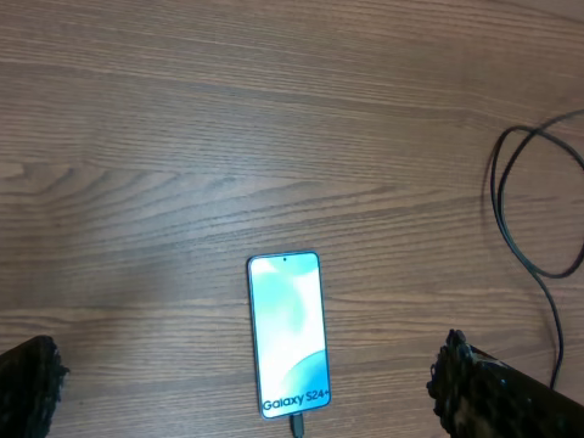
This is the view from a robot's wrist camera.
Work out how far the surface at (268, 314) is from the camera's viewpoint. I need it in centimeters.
approximately 38.8 centimeters
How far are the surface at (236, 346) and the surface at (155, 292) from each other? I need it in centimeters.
approximately 9.5 centimeters
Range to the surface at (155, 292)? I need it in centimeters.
approximately 35.4 centimeters
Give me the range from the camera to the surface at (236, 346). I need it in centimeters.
approximately 38.2 centimeters
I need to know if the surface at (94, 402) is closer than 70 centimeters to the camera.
yes
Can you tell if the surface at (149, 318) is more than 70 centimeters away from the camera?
no
